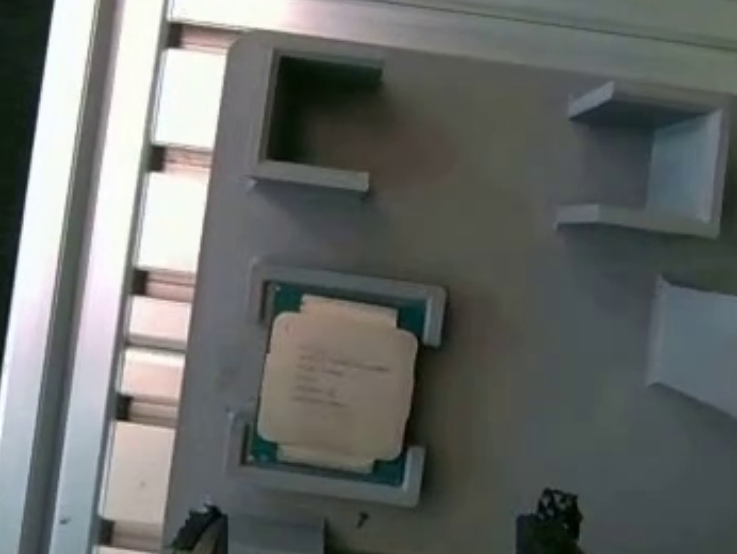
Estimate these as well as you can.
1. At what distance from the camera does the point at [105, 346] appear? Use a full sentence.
The distance between the camera and the point at [105, 346] comes out to 26.7 centimeters.
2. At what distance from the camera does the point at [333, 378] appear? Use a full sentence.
The distance between the camera and the point at [333, 378] comes out to 24.9 centimeters.
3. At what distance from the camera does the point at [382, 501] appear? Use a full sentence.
The distance between the camera and the point at [382, 501] comes out to 25.6 centimeters.
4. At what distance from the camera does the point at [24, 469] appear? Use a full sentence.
The distance between the camera and the point at [24, 469] comes out to 26.8 centimeters.
